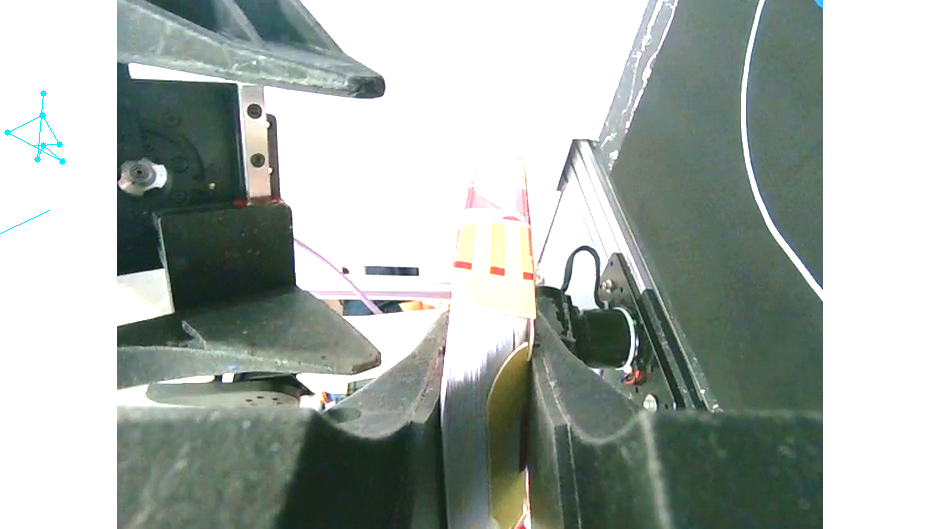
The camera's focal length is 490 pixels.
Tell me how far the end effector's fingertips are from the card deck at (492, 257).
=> 3.0 cm
